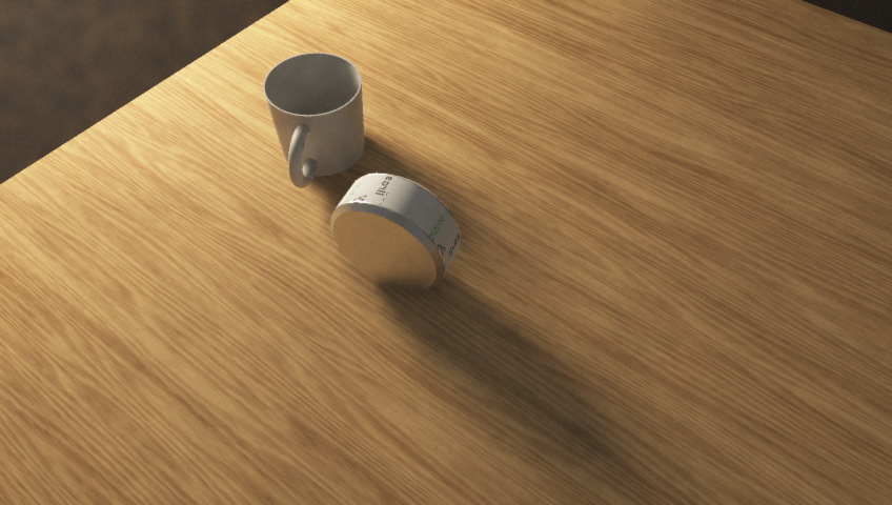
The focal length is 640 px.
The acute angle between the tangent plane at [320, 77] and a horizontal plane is 88 degrees.
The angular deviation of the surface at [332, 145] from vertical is 3 degrees.
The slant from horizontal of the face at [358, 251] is 90 degrees.
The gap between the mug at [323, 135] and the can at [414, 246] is 5 centimetres.
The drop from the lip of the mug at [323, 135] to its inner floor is 6 centimetres.
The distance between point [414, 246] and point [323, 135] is 14 centimetres.
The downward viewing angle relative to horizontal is 54 degrees.
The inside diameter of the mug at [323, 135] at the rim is 7 centimetres.
